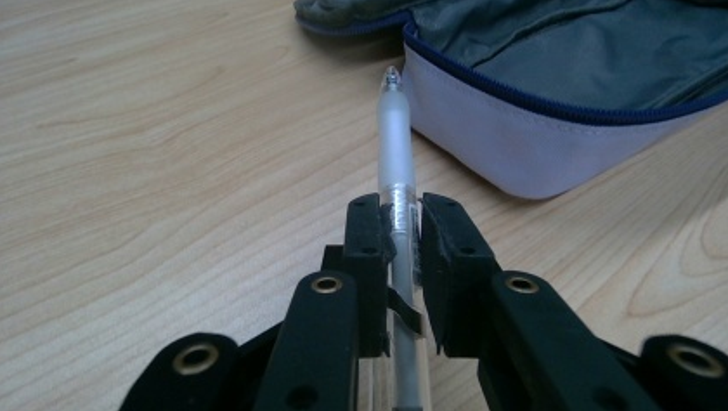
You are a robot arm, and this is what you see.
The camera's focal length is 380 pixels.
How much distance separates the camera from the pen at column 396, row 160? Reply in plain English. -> 13.1 centimeters from the camera.
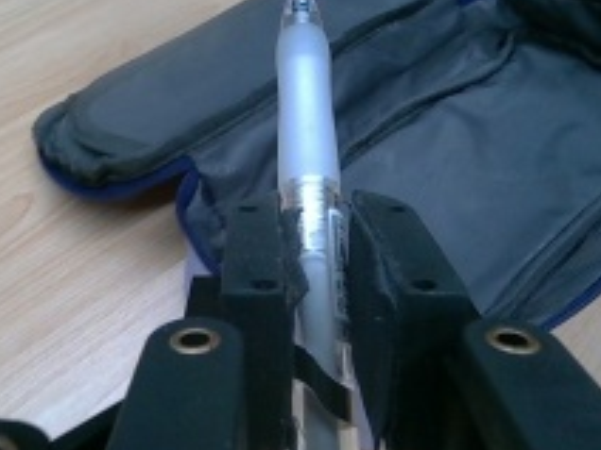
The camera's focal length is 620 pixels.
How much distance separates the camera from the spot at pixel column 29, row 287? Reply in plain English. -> 23.1 centimeters from the camera.
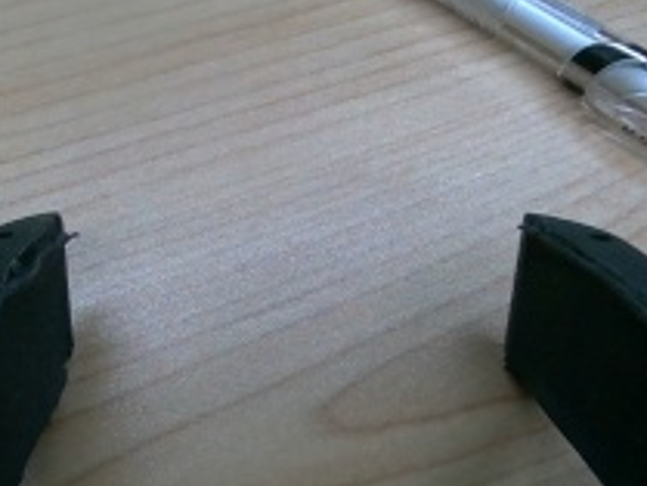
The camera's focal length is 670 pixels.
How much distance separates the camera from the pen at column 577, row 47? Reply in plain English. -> 13.3 centimeters from the camera.
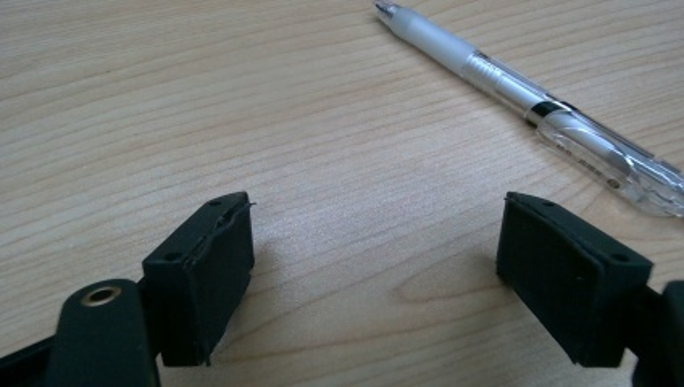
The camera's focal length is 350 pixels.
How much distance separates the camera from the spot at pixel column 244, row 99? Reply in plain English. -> 13.7 centimeters from the camera.
